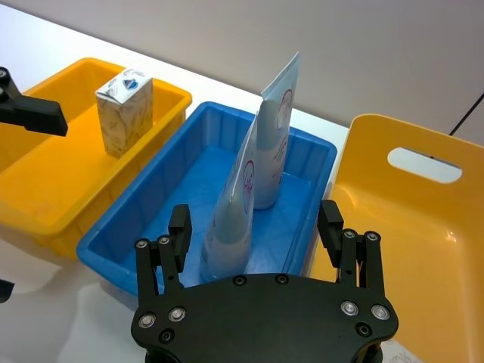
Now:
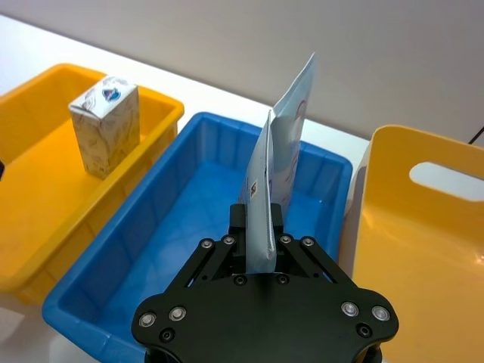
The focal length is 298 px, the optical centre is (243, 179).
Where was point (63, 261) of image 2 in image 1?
[89, 219]
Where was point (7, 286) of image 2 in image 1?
[49, 232]
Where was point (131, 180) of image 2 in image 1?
[145, 157]
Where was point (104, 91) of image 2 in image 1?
[125, 81]
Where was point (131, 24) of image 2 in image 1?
[146, 23]
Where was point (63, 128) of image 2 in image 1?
[86, 115]
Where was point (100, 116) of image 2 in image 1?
[121, 102]
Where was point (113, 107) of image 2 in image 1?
[131, 94]
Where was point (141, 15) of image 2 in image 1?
[155, 15]
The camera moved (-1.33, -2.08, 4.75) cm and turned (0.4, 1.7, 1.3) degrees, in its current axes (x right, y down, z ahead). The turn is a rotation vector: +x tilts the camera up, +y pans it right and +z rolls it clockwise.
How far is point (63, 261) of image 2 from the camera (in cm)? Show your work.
Match in image 1: (89, 219)
Lens distortion: small
Without the rotation = (89, 219) rotated by (-0.4, -1.7, -1.3) degrees = (78, 225)
Parallax in y = 225 − 261 = -36 px
Pixels from centre = 225 − 179 = 46 px
Depth = (focal length × move down − pixels from centre × move ahead) ÷ parallax = (298 × (-2.08) − 46 × 4.75) ÷ (-36) = (-619.84 − 218.5) ÷ (-36) = -838.34 ÷ (-36) = 23.3 cm
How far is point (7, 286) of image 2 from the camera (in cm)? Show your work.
Match in image 1: (49, 232)
Lens distortion: small
Without the rotation = (49, 232) rotated by (-0.4, -1.7, -1.3) degrees = (37, 240)
Parallax in y = 240 − 286 = -46 px
Pixels from centre = 240 − 179 = 61 px
Depth = (focal length × move down − pixels from centre × move ahead) ÷ parallax = (298 × (-2.08) − 61 × 4.75) ÷ (-46) = (-619.84 − 289.75) ÷ (-46) = -909.59 ÷ (-46) = 19.8 cm
